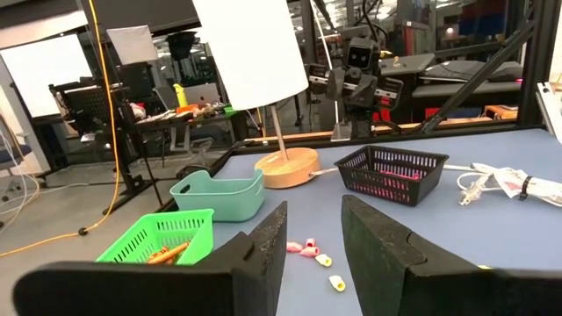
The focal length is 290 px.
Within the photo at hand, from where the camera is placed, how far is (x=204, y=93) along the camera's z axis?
2601 mm

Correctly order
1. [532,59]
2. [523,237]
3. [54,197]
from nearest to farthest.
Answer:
[523,237]
[532,59]
[54,197]

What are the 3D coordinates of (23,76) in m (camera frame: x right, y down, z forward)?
(-2.678, -0.866, 2.897)

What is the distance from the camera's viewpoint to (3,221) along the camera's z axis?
265.0 cm

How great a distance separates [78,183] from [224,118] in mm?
2443

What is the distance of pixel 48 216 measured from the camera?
2.643 metres

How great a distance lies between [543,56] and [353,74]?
403 millimetres

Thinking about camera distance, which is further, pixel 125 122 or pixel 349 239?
pixel 125 122

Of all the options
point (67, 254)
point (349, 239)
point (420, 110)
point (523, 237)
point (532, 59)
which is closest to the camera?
point (349, 239)

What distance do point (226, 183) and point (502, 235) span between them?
1.427ft

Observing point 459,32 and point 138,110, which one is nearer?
point 138,110

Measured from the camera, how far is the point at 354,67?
555mm

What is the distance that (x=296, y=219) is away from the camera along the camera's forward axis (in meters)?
0.451

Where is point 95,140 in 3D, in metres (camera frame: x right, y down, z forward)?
(-1.550, -0.172, 2.320)

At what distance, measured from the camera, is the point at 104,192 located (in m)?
2.963

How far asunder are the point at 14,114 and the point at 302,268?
4.152 meters

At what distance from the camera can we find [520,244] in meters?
0.325

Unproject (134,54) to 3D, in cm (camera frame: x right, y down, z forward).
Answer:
(-125.6, -89.6, 238.1)

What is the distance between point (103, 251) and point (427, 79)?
2.188 m

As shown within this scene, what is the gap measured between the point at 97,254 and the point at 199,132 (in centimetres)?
176.0

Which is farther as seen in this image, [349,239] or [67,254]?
[67,254]

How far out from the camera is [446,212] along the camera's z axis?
40.2cm

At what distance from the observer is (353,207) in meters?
0.092
